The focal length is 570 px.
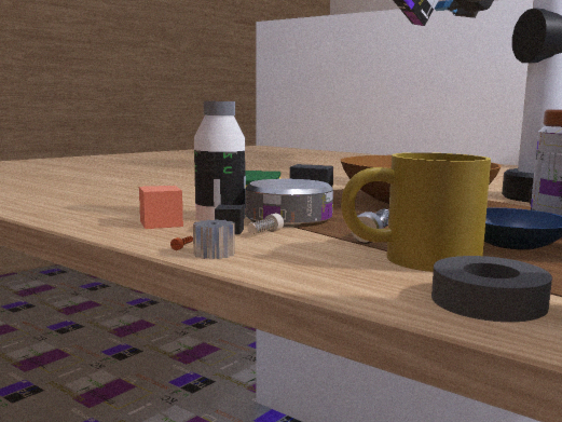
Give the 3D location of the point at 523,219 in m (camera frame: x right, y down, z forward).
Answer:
(0.217, 0.008, 0.494)

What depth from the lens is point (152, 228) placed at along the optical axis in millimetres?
517

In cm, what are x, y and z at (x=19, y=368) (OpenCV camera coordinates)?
(-88.8, 53.9, 199.0)

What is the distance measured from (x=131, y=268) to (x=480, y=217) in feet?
0.847

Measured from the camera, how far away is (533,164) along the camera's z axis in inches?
27.19

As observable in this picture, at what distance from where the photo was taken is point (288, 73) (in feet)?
4.933

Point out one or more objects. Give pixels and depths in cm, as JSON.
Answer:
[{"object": "mug", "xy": [426, 207], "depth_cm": 37.8}, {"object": "cube", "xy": [231, 215], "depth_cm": 49.4}]

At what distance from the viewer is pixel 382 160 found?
0.750m

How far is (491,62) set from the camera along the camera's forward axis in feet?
3.812

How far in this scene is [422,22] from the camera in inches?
39.39

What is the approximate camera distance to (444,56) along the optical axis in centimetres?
122.5

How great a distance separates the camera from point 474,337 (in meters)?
0.275
